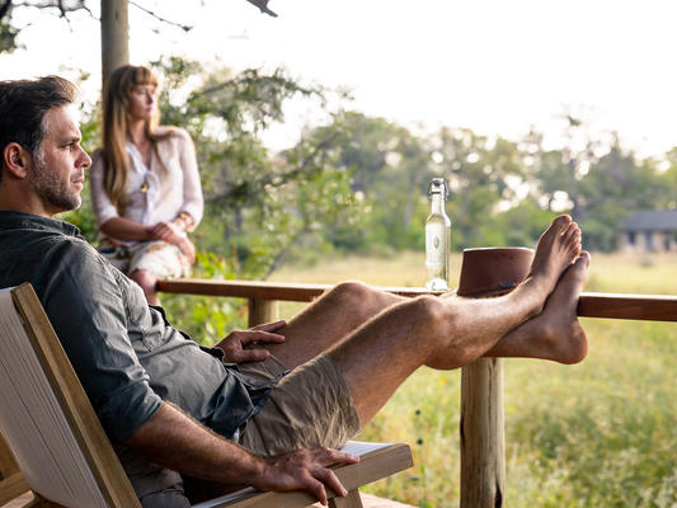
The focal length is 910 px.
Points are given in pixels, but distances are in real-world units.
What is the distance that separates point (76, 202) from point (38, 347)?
501 mm

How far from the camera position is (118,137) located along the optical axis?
3.67 m

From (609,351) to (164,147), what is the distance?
12084mm

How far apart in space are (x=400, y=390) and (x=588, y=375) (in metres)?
5.34

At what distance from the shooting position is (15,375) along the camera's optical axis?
1566 mm

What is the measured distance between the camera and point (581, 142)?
16.7 m

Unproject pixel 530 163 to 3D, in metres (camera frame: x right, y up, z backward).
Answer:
(3.18, 1.51, -15.25)

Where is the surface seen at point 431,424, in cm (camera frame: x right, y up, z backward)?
(96, -178, -954)

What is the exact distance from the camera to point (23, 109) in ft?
5.86

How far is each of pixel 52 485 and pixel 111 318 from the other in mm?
363

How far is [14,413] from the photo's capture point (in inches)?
65.3

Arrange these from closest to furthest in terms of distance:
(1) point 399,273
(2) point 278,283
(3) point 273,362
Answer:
1. (3) point 273,362
2. (2) point 278,283
3. (1) point 399,273

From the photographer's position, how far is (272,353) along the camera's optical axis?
238 centimetres

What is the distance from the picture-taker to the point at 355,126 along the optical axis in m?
6.64

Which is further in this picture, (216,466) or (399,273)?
(399,273)

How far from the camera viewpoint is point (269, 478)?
164 cm

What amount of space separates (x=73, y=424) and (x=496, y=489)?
138 centimetres

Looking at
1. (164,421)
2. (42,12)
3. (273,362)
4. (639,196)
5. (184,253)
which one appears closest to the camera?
(164,421)

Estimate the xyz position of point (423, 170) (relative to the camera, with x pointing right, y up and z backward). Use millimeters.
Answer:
(1238, 1213, -13329)

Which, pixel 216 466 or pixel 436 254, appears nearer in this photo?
pixel 216 466

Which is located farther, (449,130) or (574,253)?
(449,130)

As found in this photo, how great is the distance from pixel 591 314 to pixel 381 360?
63 cm

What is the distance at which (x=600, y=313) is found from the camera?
218 centimetres
